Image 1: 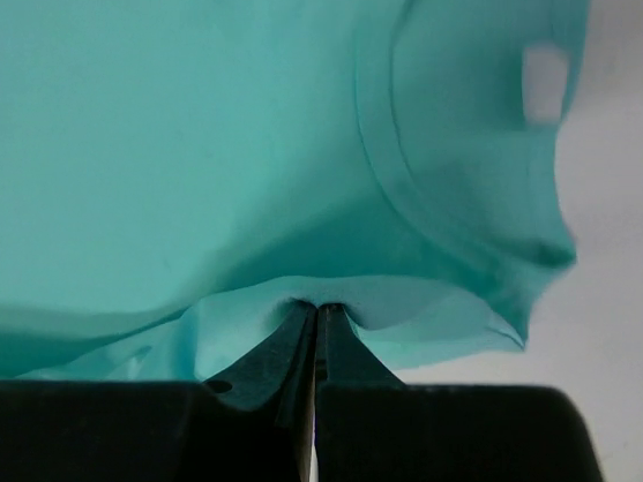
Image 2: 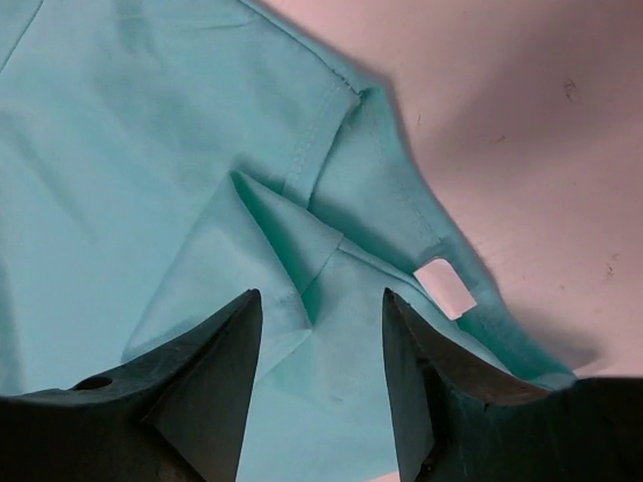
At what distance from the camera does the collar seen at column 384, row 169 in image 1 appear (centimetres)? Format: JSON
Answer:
{"estimate_cm": 20.2}
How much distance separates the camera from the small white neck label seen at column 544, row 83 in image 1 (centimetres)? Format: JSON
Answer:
{"estimate_cm": 18.3}
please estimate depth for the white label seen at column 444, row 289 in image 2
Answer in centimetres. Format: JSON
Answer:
{"estimate_cm": 19.0}
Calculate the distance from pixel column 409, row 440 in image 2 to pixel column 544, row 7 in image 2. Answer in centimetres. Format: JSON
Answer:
{"estimate_cm": 14.6}
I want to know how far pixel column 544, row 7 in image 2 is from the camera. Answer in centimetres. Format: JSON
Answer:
{"estimate_cm": 15.1}
